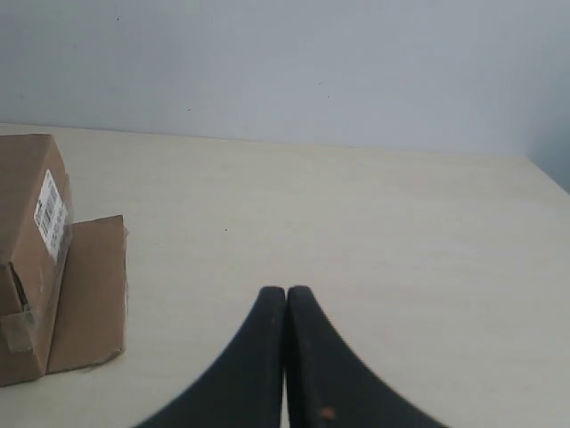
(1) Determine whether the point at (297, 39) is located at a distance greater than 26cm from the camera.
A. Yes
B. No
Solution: A.
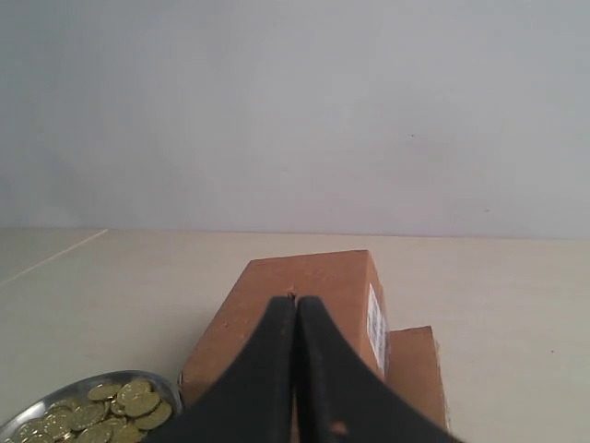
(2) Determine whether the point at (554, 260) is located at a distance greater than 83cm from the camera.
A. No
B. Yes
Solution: A.
